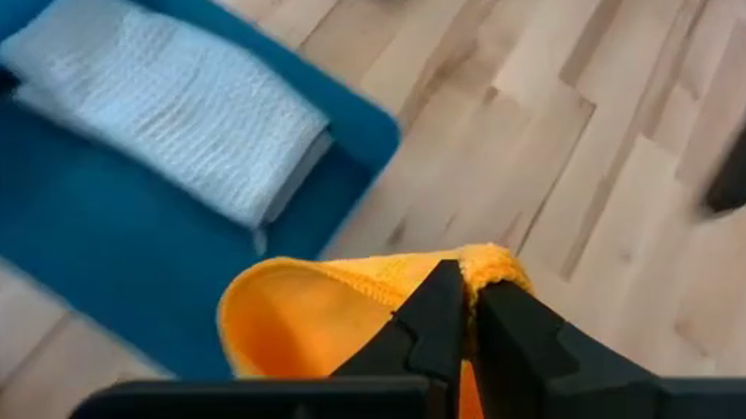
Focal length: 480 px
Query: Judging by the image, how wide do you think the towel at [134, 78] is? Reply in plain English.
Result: Something like 9.4 centimetres.
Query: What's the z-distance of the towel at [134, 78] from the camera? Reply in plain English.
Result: The depth is 30.1 centimetres.
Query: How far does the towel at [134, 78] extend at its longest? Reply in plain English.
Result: Looks like 19.0 centimetres.
